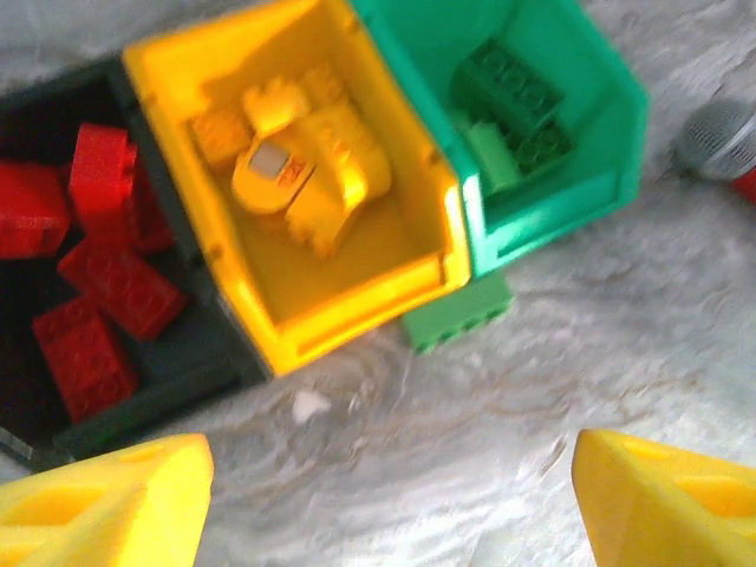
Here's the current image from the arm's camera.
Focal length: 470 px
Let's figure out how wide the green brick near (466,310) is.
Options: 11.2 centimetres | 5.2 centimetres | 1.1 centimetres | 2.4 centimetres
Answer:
2.4 centimetres
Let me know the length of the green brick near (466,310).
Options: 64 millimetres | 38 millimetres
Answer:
64 millimetres
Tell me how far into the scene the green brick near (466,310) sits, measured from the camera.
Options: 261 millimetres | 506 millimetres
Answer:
261 millimetres
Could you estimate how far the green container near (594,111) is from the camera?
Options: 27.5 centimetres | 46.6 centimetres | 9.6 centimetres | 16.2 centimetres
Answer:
27.5 centimetres
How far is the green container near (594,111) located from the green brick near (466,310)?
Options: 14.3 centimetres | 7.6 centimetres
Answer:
14.3 centimetres
